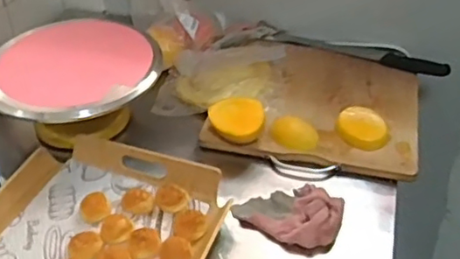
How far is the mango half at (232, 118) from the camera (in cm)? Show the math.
Endpoints: (207, 120), (265, 120)
Real span ≈ 9.6 cm
Span in the image = 265 - 207 = 58 px
Focal length ≈ 590 px
Depth = focal length × real span / span in the image = 590 × 9.6 / 58 = 97.7 cm
